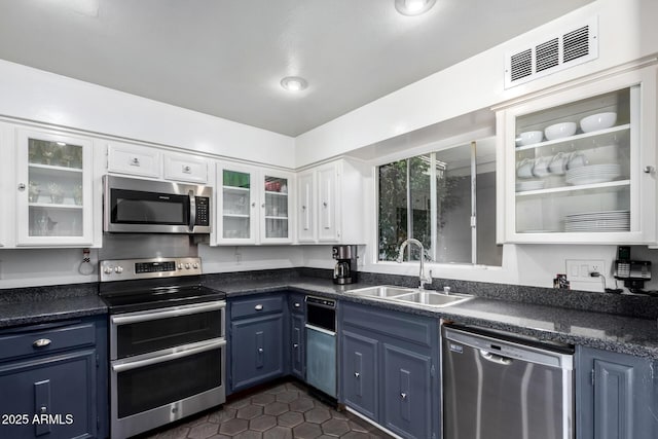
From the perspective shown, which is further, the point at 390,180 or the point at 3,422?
the point at 390,180

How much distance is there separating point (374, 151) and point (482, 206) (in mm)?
1029

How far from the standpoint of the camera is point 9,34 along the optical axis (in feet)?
5.95

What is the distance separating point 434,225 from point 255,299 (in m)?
1.67

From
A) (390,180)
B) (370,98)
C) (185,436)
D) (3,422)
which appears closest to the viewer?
(3,422)

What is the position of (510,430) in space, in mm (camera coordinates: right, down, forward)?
(859, 998, 1548)

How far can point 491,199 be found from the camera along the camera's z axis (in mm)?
2494

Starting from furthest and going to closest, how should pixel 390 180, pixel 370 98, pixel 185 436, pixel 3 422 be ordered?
pixel 390 180, pixel 370 98, pixel 185 436, pixel 3 422

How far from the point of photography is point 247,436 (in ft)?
7.22

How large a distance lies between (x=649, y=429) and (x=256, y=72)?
8.75 ft

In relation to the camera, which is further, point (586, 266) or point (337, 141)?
point (337, 141)

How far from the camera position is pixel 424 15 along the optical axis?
5.49 ft

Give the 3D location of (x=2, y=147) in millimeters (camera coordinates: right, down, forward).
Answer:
(-2058, -454, 2061)

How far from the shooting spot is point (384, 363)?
7.10ft

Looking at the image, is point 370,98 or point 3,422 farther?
point 370,98

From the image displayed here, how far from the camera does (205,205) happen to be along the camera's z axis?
2877 mm

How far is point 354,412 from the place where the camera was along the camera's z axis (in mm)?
2383

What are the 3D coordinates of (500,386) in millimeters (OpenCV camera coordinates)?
(831, 808, 1586)

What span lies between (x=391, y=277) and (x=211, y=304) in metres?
1.53

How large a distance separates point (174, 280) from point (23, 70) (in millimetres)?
1822

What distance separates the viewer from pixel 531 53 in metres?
1.81

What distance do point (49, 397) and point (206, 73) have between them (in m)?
2.22

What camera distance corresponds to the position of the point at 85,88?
2357 mm
